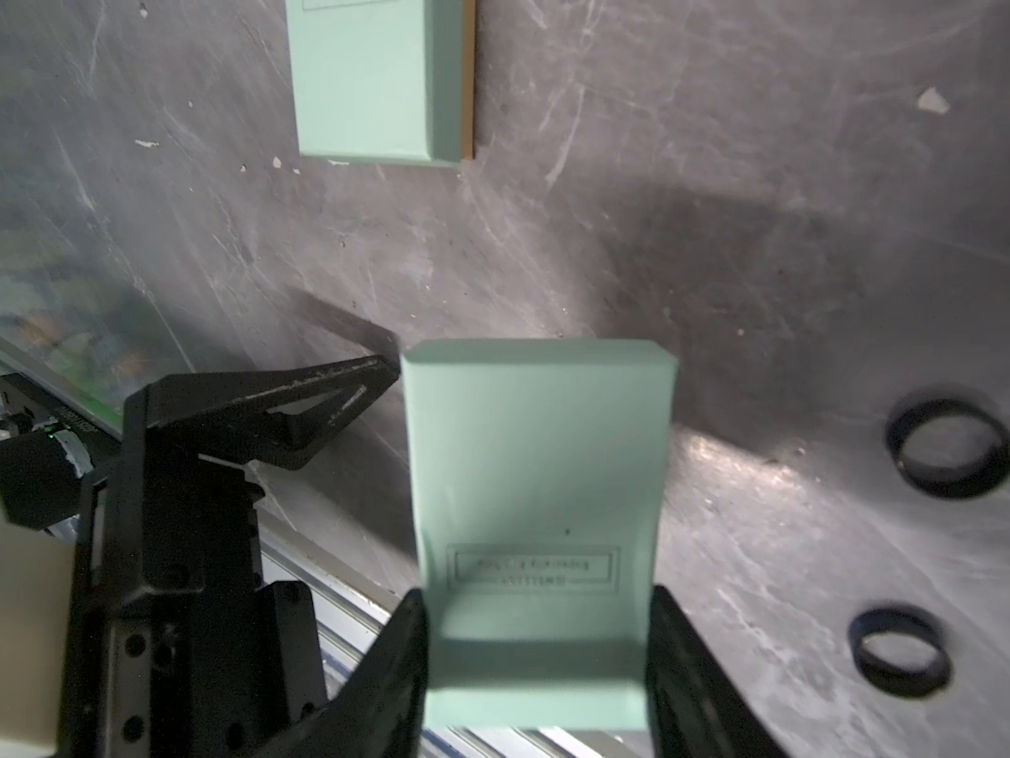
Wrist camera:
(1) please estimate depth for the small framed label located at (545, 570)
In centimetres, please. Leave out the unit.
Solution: 9
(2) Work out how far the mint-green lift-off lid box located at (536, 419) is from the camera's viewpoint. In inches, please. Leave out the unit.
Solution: 3
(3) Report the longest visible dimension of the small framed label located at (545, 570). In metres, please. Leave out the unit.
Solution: 0.04
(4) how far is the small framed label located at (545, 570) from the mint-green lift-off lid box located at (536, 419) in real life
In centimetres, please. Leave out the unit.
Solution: 3
